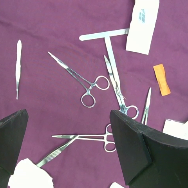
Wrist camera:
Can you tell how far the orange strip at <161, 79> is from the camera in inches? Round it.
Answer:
12 in
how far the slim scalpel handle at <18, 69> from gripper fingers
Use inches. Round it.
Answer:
6 in
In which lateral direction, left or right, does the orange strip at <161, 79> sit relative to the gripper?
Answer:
Right
